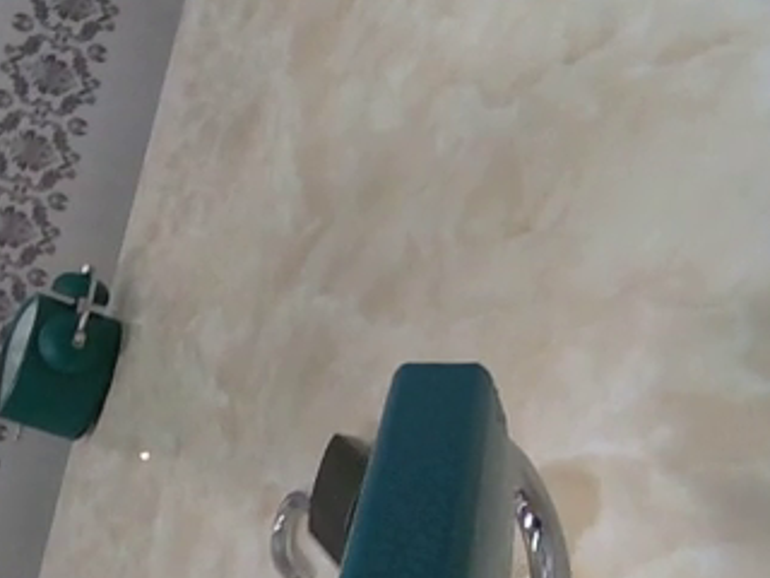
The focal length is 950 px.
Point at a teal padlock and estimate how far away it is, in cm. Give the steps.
Pixel: (58, 348)
Edge pixels: (37, 427), (82, 267)
Span in pixels = √((82 − 37)² + (427 − 267)²) = 166 px
True span ≈ 10.4 cm
Depth = focal length × true span ÷ span in pixels = 950 × 10.4 ÷ 166 = 59.5 cm
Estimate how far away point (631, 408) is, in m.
0.188
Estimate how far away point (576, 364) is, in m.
0.206
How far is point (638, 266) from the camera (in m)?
0.196
